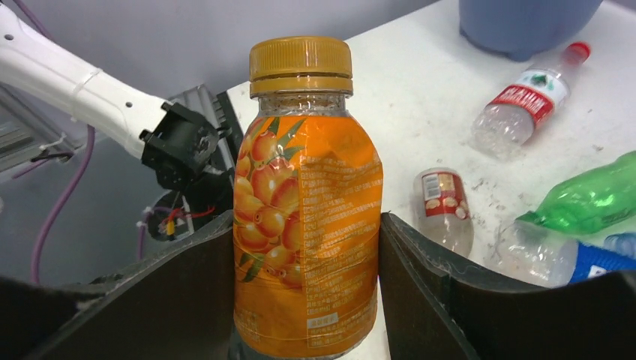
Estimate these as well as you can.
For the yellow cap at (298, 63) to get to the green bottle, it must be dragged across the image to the right.
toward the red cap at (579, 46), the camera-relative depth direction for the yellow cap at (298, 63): farther
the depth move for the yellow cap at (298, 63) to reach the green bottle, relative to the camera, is farther
